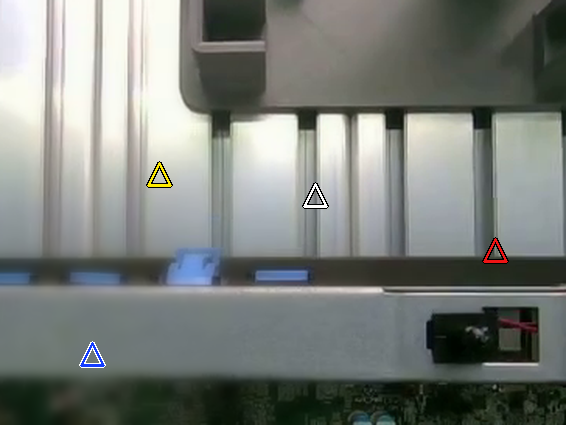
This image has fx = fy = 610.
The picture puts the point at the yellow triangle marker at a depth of 11.1 in.
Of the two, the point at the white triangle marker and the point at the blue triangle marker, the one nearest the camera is the point at the blue triangle marker.
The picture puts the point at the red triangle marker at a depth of 11.2 in.
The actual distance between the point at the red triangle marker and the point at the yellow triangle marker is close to 6.1 in.
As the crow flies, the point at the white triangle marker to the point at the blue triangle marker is 7.4 in.
